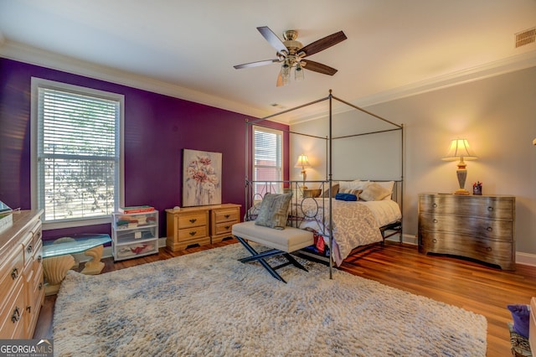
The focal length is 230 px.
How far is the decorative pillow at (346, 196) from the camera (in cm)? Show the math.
Opposite edges: (334, 196), (357, 197)
True size ≈ 34.7 cm
Apparent size = sqrt((357 - 334)^2 + (197 - 196)^2) = 23 px
Distance = focal length * true size / apparent size = 230 * 34.7 / 23 = 347.0 cm
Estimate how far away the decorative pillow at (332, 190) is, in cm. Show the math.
Opposite edges: (321, 197), (339, 186)
True size ≈ 38.2 cm
Apparent size = sqrt((339 - 321)^2 + (197 - 186)^2) = 21 px
Distance = focal length * true size / apparent size = 230 * 38.2 / 21 = 418.4 cm
